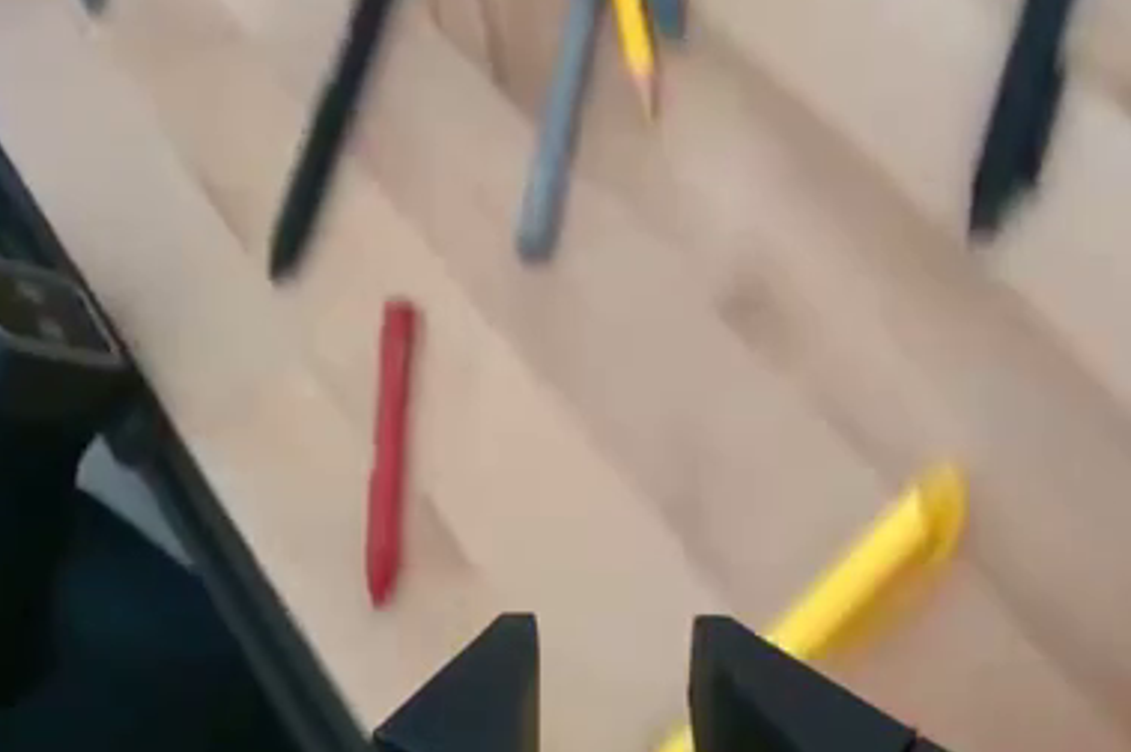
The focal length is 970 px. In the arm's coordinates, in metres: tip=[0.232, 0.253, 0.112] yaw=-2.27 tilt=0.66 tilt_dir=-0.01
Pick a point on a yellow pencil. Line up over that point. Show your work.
Yellow pencil: pixel (908, 541)
Spot straight below the gripper: (823, 636)
Error right in the image ~ 0.019 m
Error up in the image ~ 0.020 m
Image right, in the arm's axes = (cos(yaw), sin(yaw)) = (cos(-2.27), sin(-2.27)) = (-0.644, -0.765)
Image up, in the arm's axes = (-sin(yaw), cos(yaw)) = (0.765, -0.644)
Move = error right * image right + error up * image up = 0.019 * (-0.644, -0.765) + 0.020 * (0.765, -0.644) = (0.003, -0.027) m
New position = tip + move = (0.232, 0.253) + (0.003, -0.027) = (0.235, 0.226) m
Length of the move = sqrt(0.003**2 + (-0.027)**2) = 0.027 m
Lined up to begin with (within 0.02 m)? 0.027 >= 0.02, so no
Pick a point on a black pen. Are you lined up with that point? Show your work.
Black pen: pixel (1034, 64)
Spot straight below the gripper: (823, 636)
Error right in the image ~ 0.050 m
Error up in the image ~ 0.127 m
Image right, in the arm's axes = (cos(yaw), sin(yaw)) = (cos(-2.27), sin(-2.27)) = (-0.644, -0.765)
Image up, in the arm's axes = (-sin(yaw), cos(yaw)) = (0.765, -0.644)
Move = error right * image right + error up * image up = 0.050 * (-0.644, -0.765) + 0.127 * (0.765, -0.644) = (0.065, -0.120) m
New position = tip + move = (0.232, 0.253) + (0.065, -0.120) = (0.297, 0.133) m
Length of the move = sqrt(0.065**2 + (-0.120)**2) = 0.136 m
Lined up (within 0.02 m)? 0.136 >= 0.02, so no
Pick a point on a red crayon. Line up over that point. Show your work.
Red crayon: pixel (398, 320)
Spot straight below the gripper: (823, 636)
Error right in the image ~ -0.117 m
Error up in the image ~ 0.088 m
Image right, in the arm's axes = (cos(yaw), sin(yaw)) = (cos(-2.27), sin(-2.27)) = (-0.644, -0.765)
Image up, in the arm's axes = (-sin(yaw), cos(yaw)) = (0.765, -0.644)
Move = error right * image right + error up * image up = -0.117 * (-0.644, -0.765) + 0.088 * (0.765, -0.644) = (0.143, 0.033) m
New position = tip + move = (0.232, 0.253) + (0.143, 0.033) = (0.375, 0.286) m
Length of the move = sqrt(0.143**2 + 0.033**2) = 0.147 m
Lined up to begin with (within 0.02 m)? 0.147 >= 0.02, so no
